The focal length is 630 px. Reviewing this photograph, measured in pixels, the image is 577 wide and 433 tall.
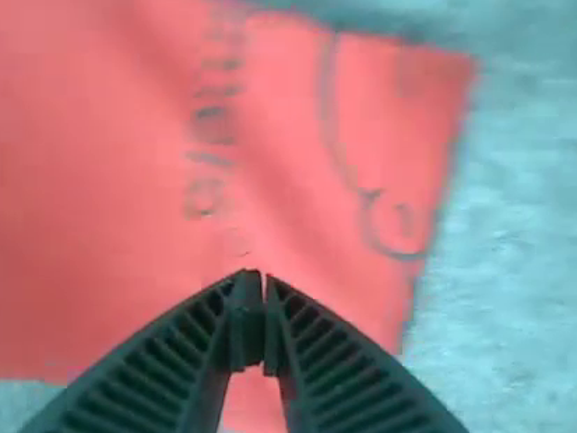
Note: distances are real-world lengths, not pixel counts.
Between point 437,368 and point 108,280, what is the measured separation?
0.127 metres

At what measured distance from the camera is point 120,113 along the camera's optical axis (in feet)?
0.664

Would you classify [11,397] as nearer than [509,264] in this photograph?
No

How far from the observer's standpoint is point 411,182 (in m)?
0.214

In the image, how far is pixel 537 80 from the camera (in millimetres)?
209

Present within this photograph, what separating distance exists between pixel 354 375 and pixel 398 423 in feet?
0.050

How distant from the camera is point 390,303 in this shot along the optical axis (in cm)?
22.8

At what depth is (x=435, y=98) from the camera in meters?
0.205

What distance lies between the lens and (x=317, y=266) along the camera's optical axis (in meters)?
0.218

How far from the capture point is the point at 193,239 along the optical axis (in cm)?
21.5

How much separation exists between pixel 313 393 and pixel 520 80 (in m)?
0.153

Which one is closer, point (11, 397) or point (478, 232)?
point (478, 232)

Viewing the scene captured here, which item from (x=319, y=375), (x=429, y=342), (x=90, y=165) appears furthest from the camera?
(x=429, y=342)

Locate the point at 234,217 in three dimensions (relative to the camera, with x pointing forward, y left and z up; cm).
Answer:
(21.3, 1.8, 0.0)

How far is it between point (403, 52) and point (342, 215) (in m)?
0.058

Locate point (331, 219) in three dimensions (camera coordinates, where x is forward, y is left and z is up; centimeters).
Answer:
(21.4, -1.5, -0.1)

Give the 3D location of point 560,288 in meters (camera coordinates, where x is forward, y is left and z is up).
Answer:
(0.230, -0.100, -0.026)

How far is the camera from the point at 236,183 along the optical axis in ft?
0.687

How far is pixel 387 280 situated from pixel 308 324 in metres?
0.110

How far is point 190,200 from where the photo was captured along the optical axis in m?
0.211

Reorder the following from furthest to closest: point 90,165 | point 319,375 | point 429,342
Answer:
point 429,342 > point 90,165 > point 319,375

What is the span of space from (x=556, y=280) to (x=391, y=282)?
0.061 meters

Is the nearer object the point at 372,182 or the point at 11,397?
the point at 372,182
